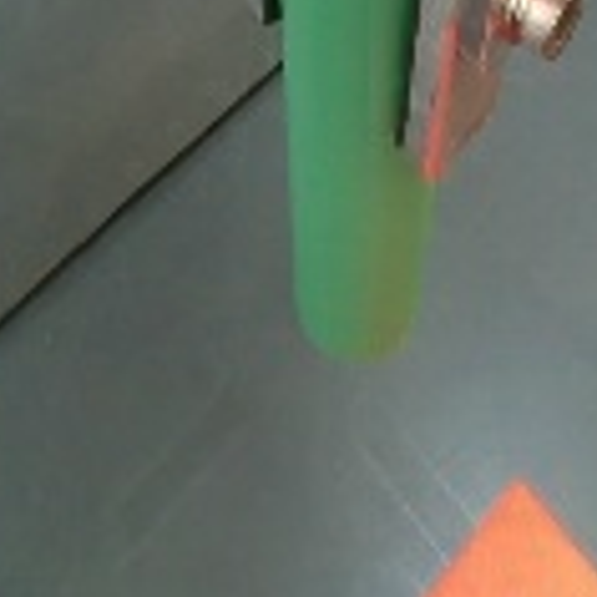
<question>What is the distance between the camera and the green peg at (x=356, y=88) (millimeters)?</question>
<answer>Around 135 millimeters.</answer>
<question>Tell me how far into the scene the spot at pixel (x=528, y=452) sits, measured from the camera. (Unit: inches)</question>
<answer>Around 15.9 inches.</answer>
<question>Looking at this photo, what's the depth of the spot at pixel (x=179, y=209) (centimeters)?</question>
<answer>Around 46.0 centimeters.</answer>
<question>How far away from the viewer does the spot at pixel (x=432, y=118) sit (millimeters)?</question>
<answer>Around 129 millimeters.</answer>
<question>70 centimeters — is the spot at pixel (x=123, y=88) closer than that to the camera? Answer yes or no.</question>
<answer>Yes.</answer>
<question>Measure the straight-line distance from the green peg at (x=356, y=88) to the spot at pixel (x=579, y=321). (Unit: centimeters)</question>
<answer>Around 33.0 centimeters.</answer>
